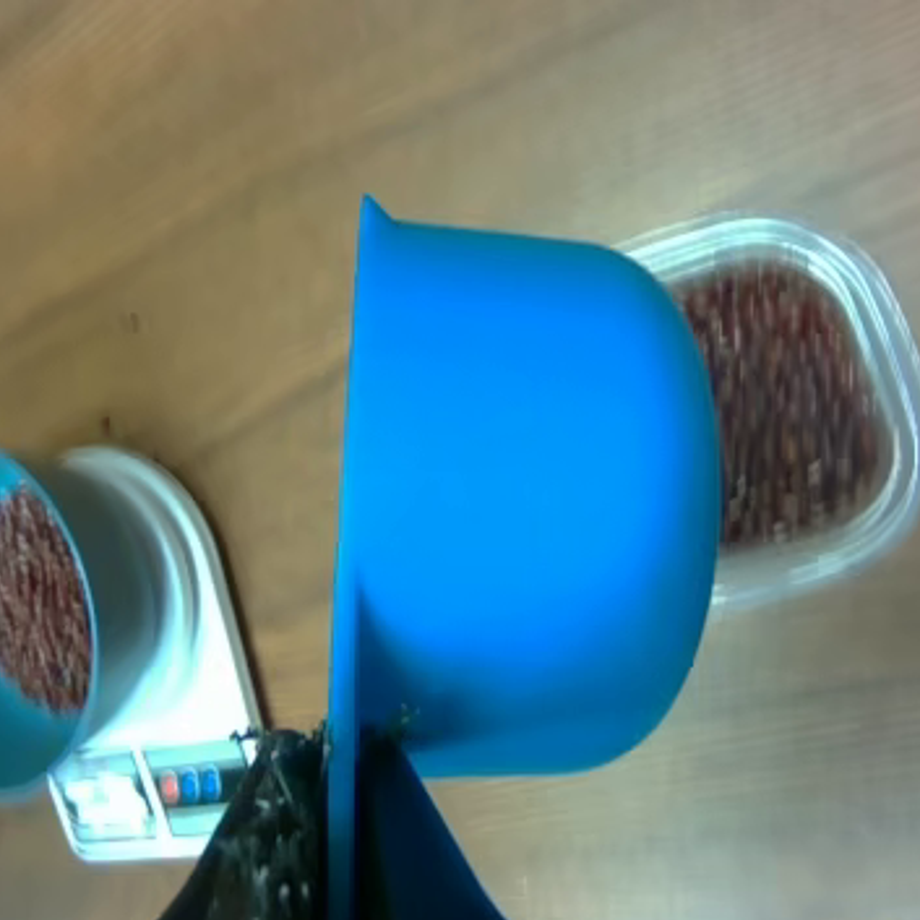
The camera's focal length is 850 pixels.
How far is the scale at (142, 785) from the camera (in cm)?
46.9
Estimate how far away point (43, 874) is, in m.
0.523
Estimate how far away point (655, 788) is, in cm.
35.0
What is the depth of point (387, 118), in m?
0.388
